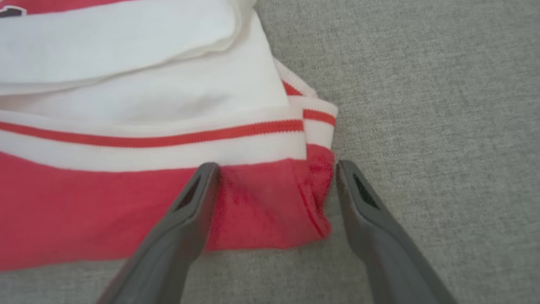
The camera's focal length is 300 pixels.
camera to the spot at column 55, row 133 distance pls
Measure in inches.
4.6 inches

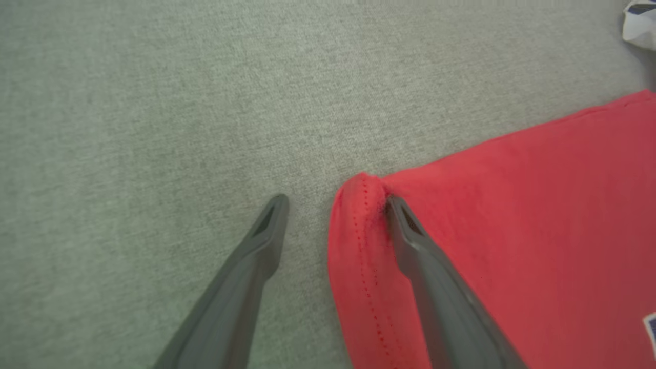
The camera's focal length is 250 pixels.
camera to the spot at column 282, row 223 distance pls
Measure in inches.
3.6 inches

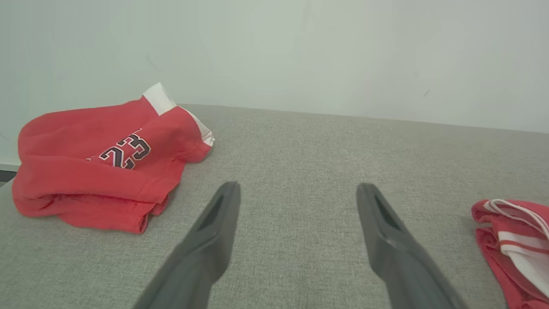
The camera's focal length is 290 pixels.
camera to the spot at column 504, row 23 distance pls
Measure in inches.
20.9 inches

